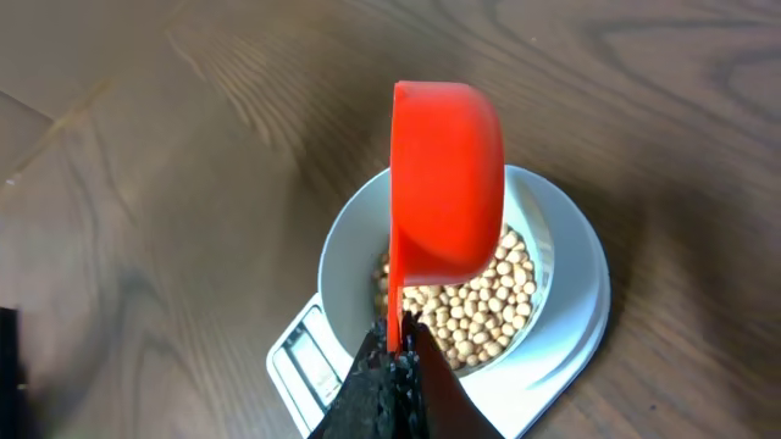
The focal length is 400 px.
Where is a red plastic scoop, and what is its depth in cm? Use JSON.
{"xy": [446, 135], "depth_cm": 10.0}
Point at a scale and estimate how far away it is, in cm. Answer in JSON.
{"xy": [514, 389], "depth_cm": 19.5}
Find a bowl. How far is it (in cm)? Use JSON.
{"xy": [356, 242], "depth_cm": 23.2}
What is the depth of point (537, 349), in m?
0.194
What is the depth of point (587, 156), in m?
0.268
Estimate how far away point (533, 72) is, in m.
0.318
